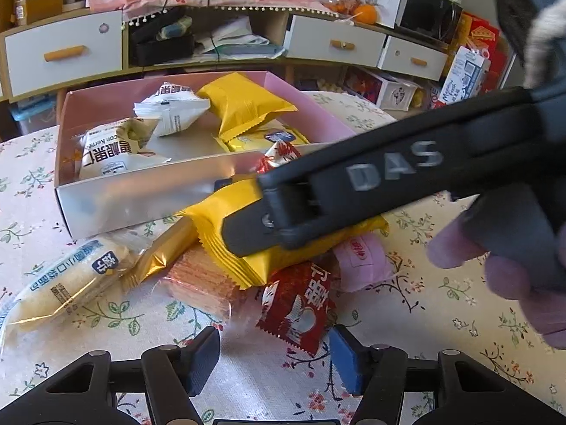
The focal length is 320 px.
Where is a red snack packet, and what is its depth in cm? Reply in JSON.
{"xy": [299, 307], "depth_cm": 15.6}
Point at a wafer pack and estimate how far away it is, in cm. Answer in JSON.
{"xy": [199, 285], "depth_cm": 16.5}
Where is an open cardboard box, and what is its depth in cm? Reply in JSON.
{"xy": [122, 203], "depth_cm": 19.4}
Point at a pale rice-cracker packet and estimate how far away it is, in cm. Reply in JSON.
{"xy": [65, 285], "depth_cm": 15.2}
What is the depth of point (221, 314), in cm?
16.9
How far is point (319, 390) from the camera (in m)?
0.157
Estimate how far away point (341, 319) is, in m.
0.191
